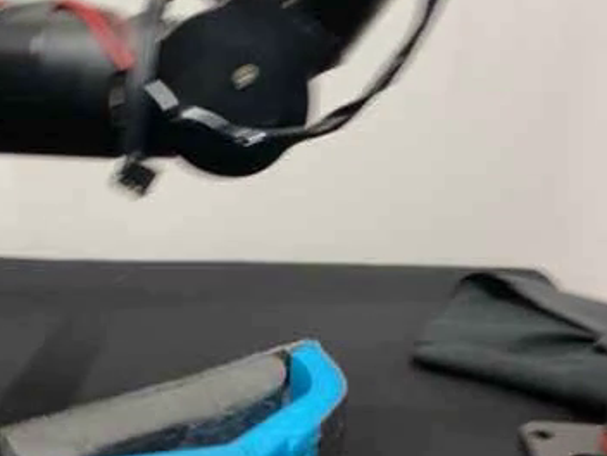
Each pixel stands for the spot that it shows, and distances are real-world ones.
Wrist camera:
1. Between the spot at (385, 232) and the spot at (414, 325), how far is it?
14.8 cm.
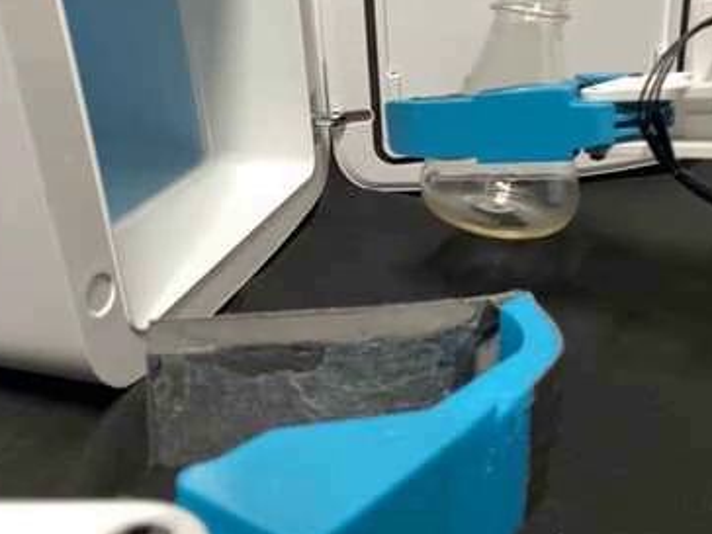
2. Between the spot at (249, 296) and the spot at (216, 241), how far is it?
3.6 cm.
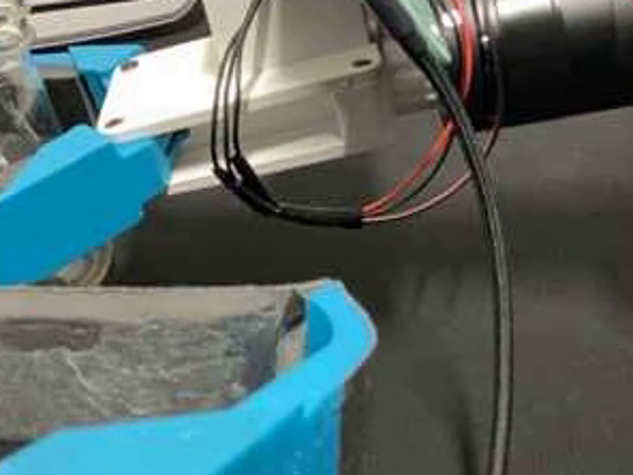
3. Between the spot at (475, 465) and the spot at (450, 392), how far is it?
3.3 cm.
